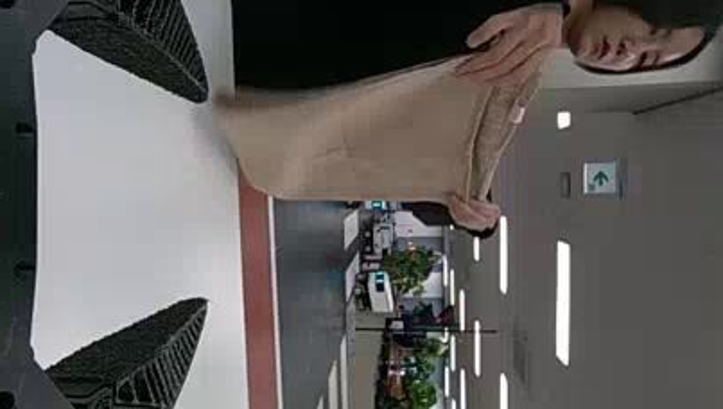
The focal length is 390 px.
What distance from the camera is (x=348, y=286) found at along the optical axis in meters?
7.32

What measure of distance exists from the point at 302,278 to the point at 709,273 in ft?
10.57

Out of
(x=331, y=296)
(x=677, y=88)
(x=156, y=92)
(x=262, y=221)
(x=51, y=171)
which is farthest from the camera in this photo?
(x=331, y=296)

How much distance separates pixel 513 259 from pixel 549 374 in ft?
6.04

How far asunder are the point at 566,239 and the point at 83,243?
432.2cm

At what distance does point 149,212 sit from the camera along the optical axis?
0.41m

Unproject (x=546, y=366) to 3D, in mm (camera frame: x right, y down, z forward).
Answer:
(2177, 1914, 4562)

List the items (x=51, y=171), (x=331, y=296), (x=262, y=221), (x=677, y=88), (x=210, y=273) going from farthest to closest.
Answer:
(x=331, y=296), (x=262, y=221), (x=677, y=88), (x=210, y=273), (x=51, y=171)

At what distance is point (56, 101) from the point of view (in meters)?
0.30

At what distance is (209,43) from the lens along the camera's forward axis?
1.765 ft

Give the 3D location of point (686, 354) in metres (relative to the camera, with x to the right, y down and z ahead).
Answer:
(1.919, 0.886, 2.279)

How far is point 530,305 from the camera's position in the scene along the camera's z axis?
16.779ft

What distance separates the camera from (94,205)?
0.34m

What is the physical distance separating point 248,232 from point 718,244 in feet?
9.07

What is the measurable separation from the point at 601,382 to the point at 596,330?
0.42m

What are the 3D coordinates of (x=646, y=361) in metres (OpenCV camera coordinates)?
(1.958, 1.078, 2.647)

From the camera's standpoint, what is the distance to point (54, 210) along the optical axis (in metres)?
0.30

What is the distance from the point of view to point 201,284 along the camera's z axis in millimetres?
509

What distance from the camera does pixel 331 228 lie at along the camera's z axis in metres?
5.67

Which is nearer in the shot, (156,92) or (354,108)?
(156,92)

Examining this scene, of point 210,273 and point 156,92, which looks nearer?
point 156,92

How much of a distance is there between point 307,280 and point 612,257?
2894 mm

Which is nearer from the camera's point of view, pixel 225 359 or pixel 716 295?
pixel 225 359
